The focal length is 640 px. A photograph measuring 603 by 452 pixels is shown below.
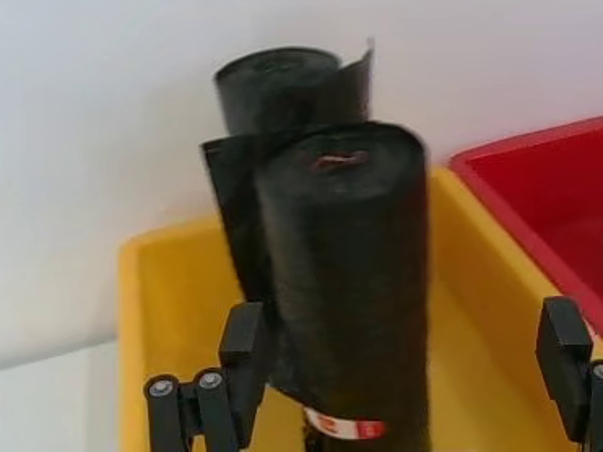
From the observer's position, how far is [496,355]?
311mm

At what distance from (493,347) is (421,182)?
6.61 inches

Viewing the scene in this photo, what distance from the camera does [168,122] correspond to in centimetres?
34.1

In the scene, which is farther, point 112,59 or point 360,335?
point 112,59

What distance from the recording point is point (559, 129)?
1.247ft

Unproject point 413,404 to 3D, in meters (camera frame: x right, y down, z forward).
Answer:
(0.038, 0.060, 0.212)

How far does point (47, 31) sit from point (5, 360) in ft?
0.64

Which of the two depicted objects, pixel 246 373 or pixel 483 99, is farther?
pixel 483 99

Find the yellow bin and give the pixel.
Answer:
(160,340)

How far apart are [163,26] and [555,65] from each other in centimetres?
21.8

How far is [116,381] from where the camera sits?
14.21 inches

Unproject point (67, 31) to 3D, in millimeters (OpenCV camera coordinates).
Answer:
(-105, -88, 312)

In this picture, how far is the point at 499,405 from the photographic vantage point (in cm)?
29.3

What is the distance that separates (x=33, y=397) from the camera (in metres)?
0.36

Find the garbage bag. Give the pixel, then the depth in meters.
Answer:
(345, 275), 0.174 meters

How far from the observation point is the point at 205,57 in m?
0.33

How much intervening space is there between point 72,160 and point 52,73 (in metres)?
0.04

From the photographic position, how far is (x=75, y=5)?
30.7 cm

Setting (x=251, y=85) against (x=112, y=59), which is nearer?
(x=251, y=85)
